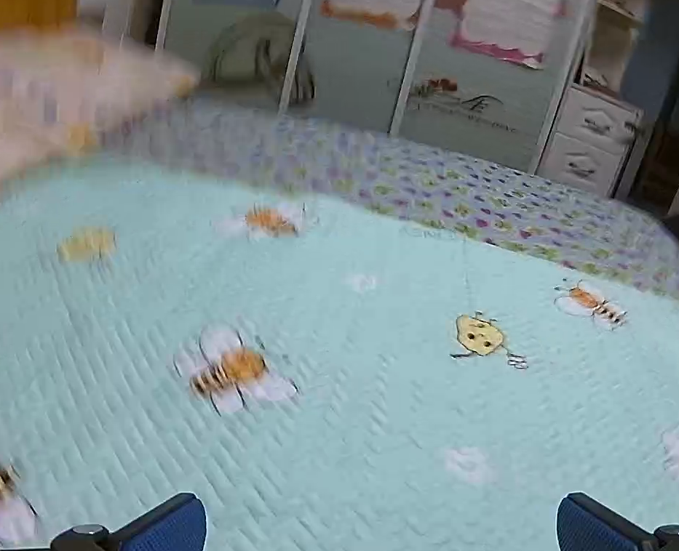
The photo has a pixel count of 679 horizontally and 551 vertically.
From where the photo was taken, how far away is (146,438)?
0.480 m

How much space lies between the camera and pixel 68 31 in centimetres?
153.0

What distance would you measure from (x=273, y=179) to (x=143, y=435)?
80.2cm

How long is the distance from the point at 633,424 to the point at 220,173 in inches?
37.75

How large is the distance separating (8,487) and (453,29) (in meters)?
2.603

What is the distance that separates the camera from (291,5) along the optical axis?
8.306 ft

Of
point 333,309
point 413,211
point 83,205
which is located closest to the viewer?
point 333,309

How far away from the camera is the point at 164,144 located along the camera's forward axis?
135.6 cm

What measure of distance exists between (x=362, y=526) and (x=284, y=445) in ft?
0.374

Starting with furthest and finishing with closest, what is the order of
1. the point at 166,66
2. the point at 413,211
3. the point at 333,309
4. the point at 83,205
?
the point at 166,66
the point at 413,211
the point at 83,205
the point at 333,309

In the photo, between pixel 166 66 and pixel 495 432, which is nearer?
pixel 495 432

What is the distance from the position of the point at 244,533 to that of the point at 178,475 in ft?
0.278

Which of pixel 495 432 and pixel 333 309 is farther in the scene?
pixel 333 309

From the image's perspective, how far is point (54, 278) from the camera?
27.74 inches

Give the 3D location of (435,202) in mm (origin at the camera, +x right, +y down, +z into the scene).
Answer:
(221, -174, 1260)

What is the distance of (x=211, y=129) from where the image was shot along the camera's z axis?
5.082ft

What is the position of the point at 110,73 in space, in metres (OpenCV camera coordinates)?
(-0.596, -0.548, 1.274)

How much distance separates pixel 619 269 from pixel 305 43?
2048 millimetres

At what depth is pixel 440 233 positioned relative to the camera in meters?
1.084

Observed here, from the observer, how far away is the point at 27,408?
48.1 centimetres

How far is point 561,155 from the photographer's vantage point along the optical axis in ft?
8.413

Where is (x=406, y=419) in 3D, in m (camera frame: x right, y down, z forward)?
(0.071, 0.153, 0.565)
